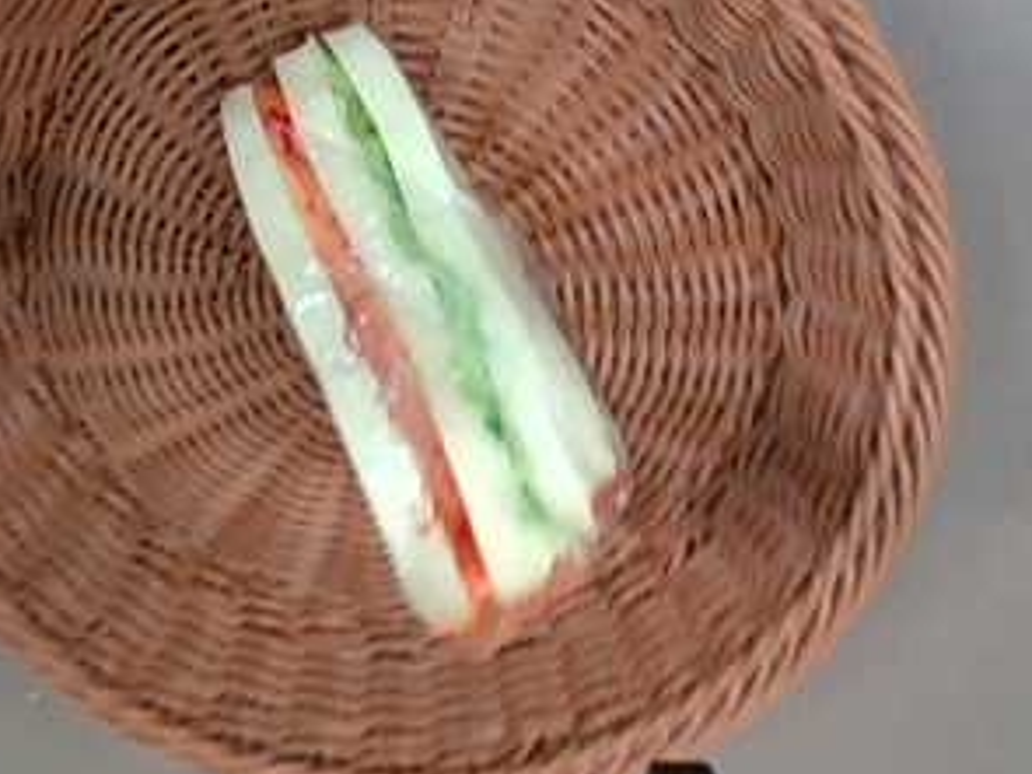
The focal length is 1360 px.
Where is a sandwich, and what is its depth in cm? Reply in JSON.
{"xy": [418, 334], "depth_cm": 30.4}
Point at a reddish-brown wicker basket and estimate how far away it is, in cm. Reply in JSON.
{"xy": [22, 320], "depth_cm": 40.1}
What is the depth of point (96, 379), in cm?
40.5
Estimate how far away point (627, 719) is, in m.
0.380
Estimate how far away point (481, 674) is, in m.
0.408
